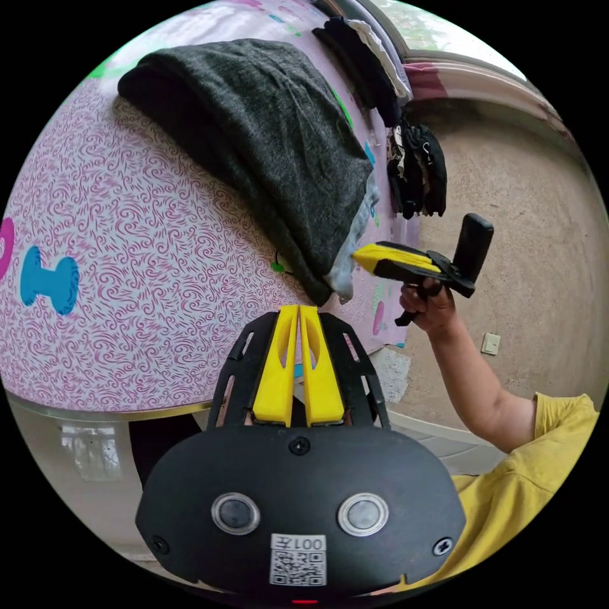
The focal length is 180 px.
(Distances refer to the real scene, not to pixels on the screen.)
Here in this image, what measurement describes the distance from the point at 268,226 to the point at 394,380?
1172 millimetres

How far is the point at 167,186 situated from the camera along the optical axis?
3.34 inches

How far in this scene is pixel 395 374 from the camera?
1.005 metres

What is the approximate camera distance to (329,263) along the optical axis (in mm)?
213

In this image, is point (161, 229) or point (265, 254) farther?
point (265, 254)

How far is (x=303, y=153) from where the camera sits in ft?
0.470

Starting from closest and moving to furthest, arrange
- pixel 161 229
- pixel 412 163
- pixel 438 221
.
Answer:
pixel 161 229, pixel 412 163, pixel 438 221

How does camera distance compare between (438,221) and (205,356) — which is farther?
(438,221)

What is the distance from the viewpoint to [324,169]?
0.176 metres

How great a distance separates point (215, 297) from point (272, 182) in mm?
104

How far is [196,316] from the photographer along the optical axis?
125 mm

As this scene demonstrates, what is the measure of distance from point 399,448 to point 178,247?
0.164 metres

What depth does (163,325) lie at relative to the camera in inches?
4.08

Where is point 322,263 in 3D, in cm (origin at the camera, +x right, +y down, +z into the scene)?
(2.0, -5.3, 20.5)

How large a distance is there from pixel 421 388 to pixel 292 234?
1.174 m

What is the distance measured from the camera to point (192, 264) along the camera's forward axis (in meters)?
0.116

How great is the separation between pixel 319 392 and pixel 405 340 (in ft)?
3.621

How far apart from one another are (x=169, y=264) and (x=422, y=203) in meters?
0.953

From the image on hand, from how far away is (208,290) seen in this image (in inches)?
5.14

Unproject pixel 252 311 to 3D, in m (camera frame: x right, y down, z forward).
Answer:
(-0.052, 0.002, 0.172)

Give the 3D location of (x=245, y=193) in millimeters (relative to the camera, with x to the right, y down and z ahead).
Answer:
(-47, -90, 118)

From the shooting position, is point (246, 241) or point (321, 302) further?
point (321, 302)

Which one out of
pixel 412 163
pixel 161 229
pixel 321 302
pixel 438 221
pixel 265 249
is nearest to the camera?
pixel 161 229
